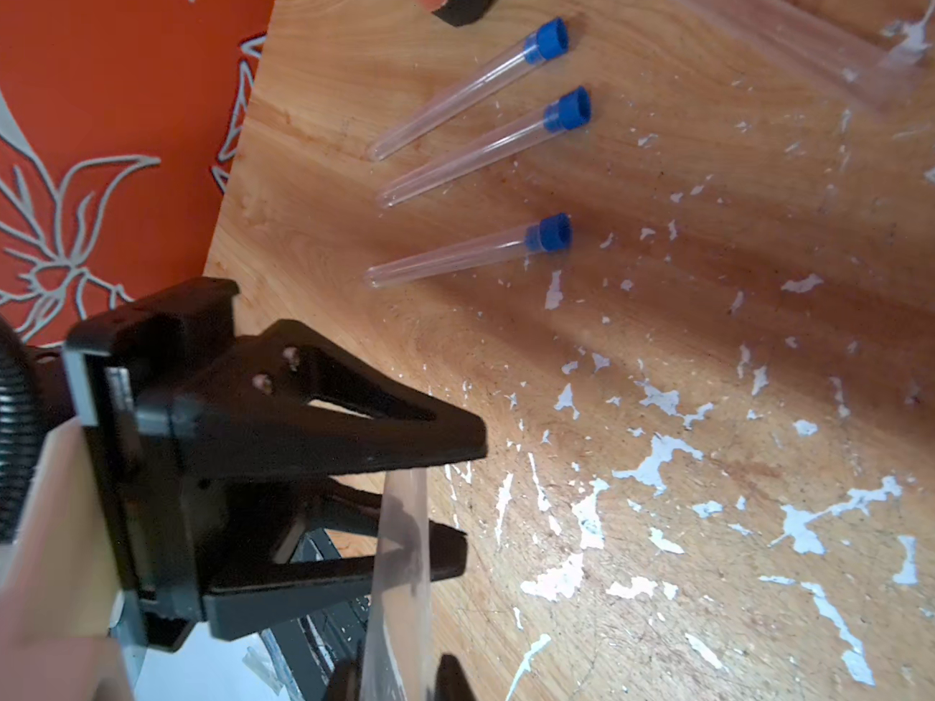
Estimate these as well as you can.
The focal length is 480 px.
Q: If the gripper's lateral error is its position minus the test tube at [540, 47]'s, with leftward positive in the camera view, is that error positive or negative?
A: positive
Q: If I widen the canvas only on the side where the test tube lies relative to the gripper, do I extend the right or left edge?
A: right
